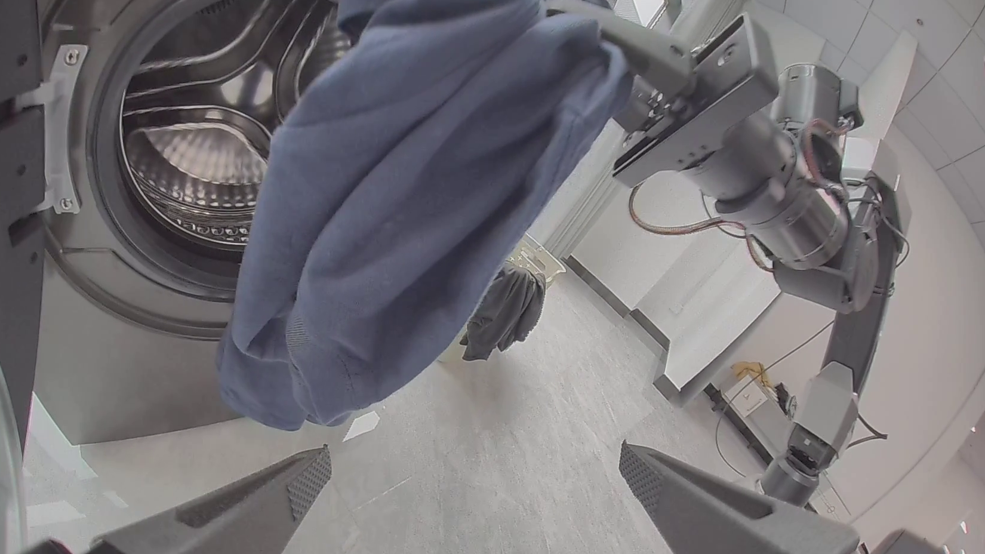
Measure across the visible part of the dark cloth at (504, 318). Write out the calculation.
True span ≈ 24.9 cm
Opposite edges: (480, 359), (532, 273)
Span in the image = √((532 − 480)² + (359 − 273)²) = 100 px
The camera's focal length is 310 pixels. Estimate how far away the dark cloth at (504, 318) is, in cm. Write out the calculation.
Distance = focal length × true span / span in the image = 310 × 24.9 / 100 = 77.2 cm
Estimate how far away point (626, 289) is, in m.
2.240
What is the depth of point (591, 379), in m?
1.254
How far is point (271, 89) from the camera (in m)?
0.375
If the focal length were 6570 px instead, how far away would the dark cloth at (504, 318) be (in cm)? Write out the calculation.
Distance = focal length × true span / span in the image = 6570 × 24.9 / 100 = 1635.9 cm
